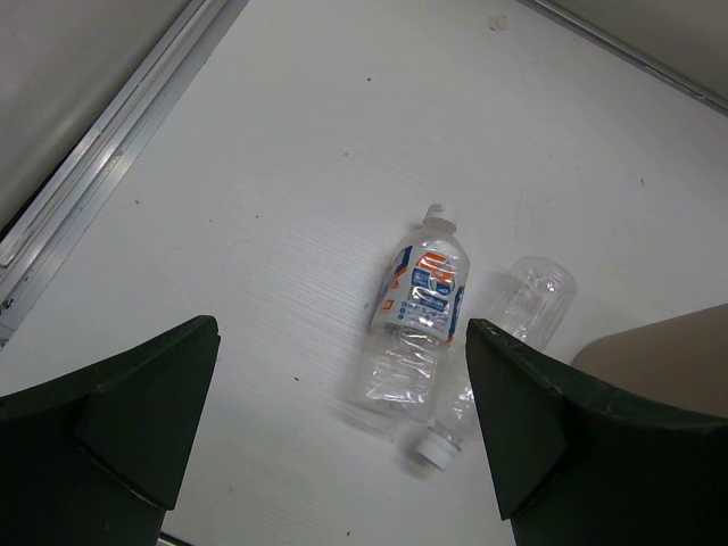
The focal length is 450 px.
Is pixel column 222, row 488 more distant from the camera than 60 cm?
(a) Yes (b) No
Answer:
(b) No
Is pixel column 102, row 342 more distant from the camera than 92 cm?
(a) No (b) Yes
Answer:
(a) No
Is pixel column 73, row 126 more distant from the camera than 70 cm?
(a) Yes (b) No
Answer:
(b) No
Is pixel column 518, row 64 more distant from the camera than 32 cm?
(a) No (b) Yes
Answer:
(b) Yes
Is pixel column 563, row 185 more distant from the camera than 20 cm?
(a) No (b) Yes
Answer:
(b) Yes
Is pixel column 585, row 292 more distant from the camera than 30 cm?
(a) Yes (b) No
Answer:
(a) Yes
